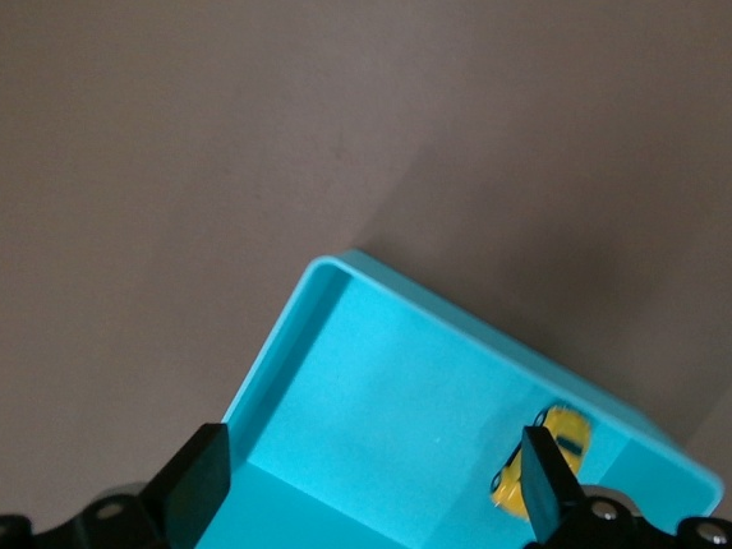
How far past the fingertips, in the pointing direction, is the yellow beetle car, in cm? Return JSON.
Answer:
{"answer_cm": 22.6}
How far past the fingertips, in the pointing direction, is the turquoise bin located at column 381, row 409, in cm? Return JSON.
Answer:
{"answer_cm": 26.1}
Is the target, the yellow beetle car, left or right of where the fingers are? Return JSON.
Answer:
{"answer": "right"}
